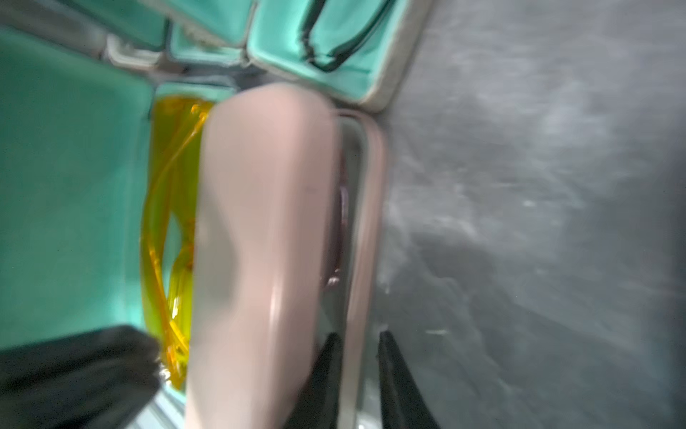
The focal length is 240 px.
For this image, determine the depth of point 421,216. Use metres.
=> 0.089
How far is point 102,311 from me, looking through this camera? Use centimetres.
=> 13.5
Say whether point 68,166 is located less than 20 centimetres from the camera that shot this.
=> yes
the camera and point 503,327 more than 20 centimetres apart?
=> no
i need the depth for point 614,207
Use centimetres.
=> 6.6
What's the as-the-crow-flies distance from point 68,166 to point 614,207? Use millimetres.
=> 212
